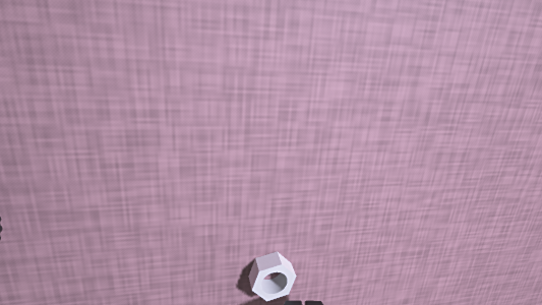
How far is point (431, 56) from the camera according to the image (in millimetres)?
130

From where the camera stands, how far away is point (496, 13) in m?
0.129

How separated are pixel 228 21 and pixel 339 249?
0.337ft

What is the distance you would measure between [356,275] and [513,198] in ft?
0.273

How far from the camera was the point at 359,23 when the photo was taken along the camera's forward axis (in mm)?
120

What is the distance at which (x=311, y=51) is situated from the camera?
12.0 centimetres

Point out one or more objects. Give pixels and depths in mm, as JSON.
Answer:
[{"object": "nut", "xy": [276, 283], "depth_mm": 149}]

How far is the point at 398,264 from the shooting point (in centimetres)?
16.6

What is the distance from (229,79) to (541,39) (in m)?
0.123

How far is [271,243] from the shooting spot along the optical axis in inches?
5.72

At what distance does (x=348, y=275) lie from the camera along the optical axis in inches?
6.35

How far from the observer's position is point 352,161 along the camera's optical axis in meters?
0.139

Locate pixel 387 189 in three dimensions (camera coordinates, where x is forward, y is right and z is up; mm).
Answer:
(148, 49, -16)

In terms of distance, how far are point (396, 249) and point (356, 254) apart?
2.0 cm

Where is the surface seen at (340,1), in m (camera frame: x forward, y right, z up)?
(0.116, 0.023, 0.049)
